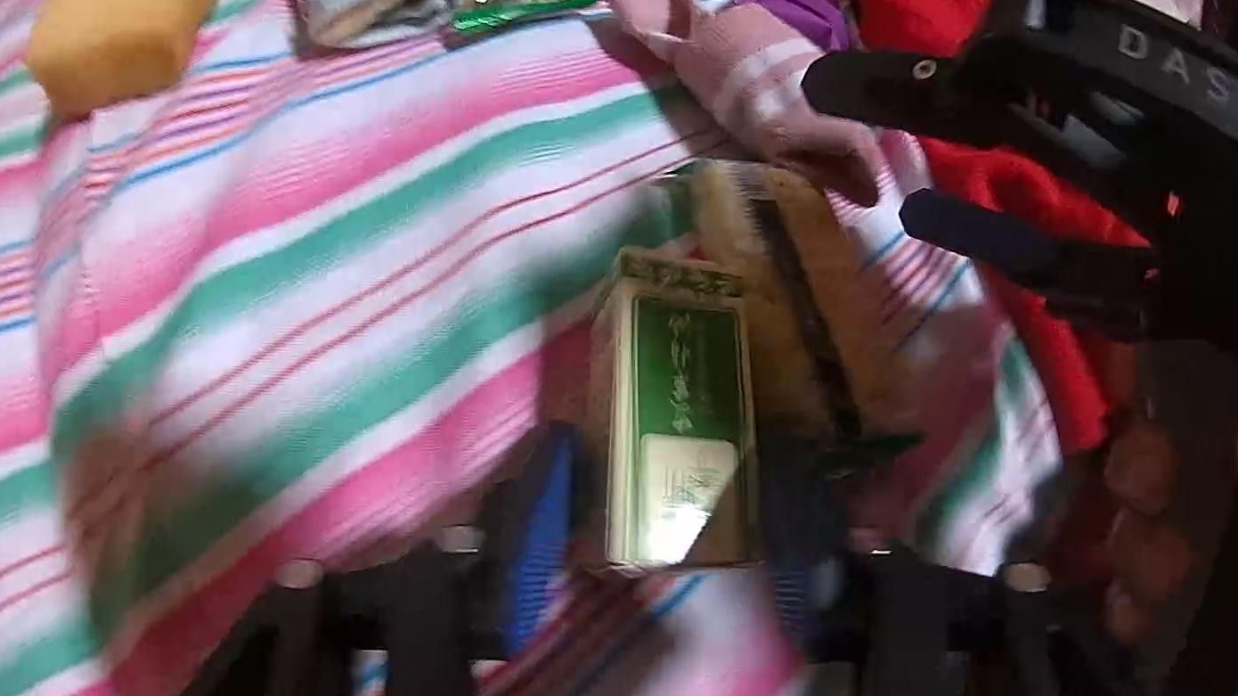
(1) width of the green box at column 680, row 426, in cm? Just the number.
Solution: 3.1
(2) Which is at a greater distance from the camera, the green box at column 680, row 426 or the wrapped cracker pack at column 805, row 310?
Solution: wrapped cracker pack
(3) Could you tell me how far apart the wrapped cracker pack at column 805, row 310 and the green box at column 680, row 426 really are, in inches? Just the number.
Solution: 2.2
